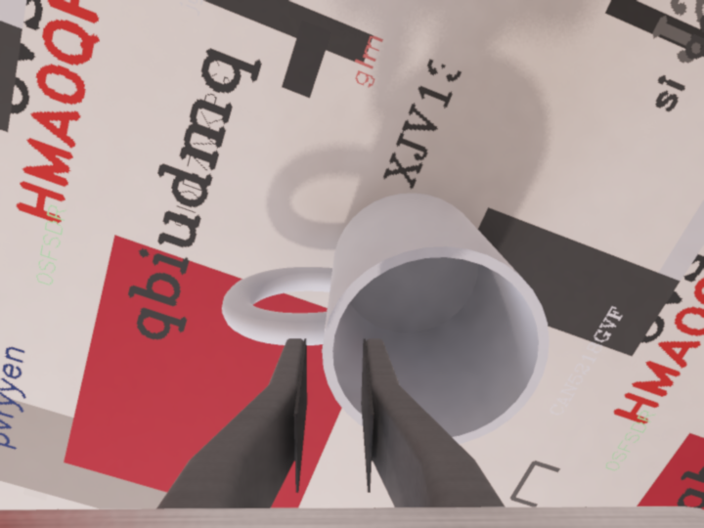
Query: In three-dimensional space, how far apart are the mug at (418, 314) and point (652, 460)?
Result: 147 millimetres
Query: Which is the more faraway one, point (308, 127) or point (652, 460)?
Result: Point (652, 460)
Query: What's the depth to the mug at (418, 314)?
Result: 216 millimetres
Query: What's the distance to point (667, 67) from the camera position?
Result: 187 millimetres
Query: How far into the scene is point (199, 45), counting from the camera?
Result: 185 millimetres
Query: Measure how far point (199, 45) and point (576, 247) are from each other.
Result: 174 millimetres
